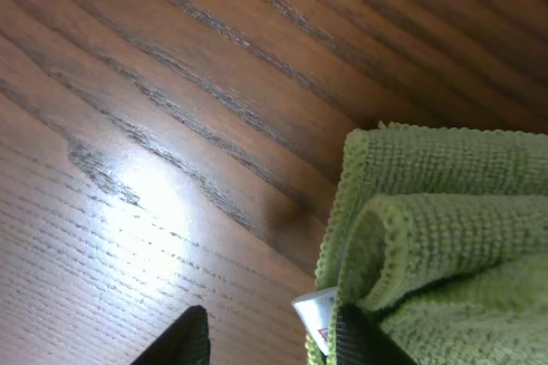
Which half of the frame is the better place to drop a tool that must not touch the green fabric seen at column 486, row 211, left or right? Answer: left
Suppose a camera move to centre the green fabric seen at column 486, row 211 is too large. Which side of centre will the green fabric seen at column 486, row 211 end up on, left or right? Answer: left
